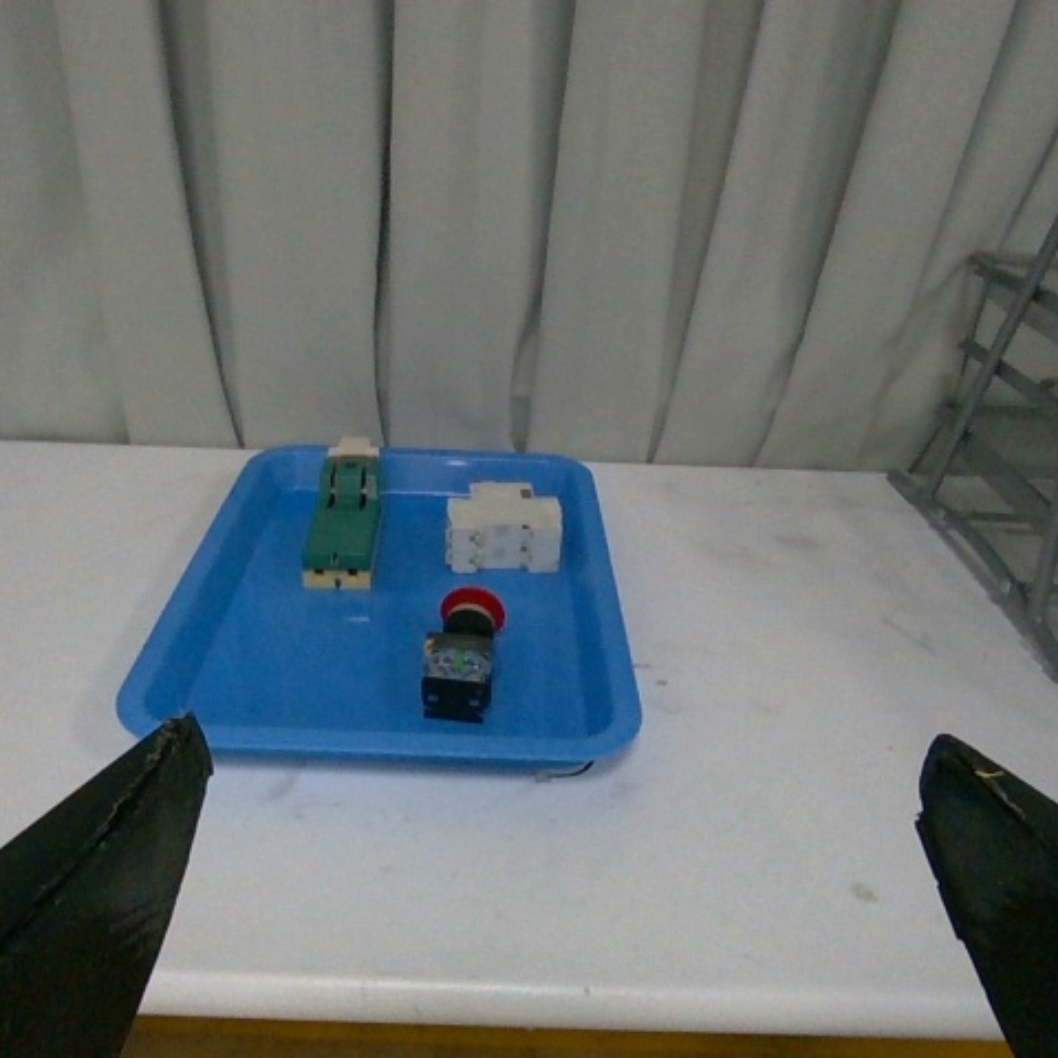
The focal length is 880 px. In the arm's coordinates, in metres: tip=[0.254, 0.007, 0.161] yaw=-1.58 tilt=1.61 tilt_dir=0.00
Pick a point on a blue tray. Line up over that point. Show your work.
Blue tray: pixel (263, 651)
Spot straight below the gripper: below the image
Gap right in the image ≈ -0.122 m
Gap up in the image ≈ 0.348 m
Image right, in the arm's axes = (cos(yaw), sin(yaw)) = (cos(-1.58), sin(-1.58)) = (-0.009, -1.000)
Image up, in the arm's axes = (-sin(yaw), cos(yaw)) = (1.000, -0.009)
Move = gap right × image right + gap up × image up = -0.122 × (-0.009, -1.000) + 0.348 × (1.000, -0.009) = (0.349, 0.119) m
Target = tip + move = (0.254, 0.007) + (0.349, 0.119) = (0.603, 0.126) m
Length of the move = √(0.349² + 0.119²) = 0.369 m
Lined up before the move (within 0.02 m)? 0.369 ≥ 0.02, so no
